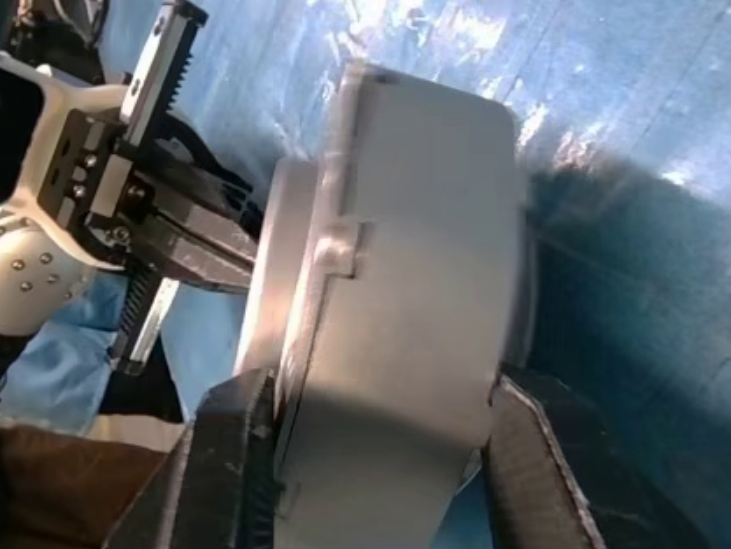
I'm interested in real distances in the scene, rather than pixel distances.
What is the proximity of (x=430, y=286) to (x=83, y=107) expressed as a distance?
16.2cm

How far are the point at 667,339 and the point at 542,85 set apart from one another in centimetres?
6.4

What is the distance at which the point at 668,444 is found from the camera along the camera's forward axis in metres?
0.111

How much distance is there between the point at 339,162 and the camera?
0.094m

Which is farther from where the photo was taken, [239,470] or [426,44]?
[426,44]

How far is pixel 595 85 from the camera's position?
0.461ft

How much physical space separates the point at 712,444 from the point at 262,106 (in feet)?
0.791

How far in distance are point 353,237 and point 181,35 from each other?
135 mm

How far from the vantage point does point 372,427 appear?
0.088 m

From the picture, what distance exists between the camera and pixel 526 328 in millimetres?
97

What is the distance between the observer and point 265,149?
28.9 cm

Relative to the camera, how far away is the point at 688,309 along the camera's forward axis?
4.47 inches

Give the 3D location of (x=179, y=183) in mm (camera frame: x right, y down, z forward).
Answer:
(-55, -27, 204)

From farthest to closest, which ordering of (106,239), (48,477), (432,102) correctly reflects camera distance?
(48,477) > (106,239) > (432,102)

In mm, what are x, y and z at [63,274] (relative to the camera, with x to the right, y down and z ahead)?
(-131, 0, 290)

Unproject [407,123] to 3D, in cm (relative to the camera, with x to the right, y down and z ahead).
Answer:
(0.6, -2.1, 10.2)

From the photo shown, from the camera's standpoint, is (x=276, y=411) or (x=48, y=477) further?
(x=48, y=477)

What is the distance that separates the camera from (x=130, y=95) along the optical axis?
0.673 ft

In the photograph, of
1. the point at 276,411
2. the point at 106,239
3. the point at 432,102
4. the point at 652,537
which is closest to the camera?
the point at 652,537

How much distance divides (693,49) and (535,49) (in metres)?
0.040

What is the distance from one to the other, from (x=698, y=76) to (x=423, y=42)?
94 millimetres

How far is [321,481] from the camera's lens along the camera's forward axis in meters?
0.091
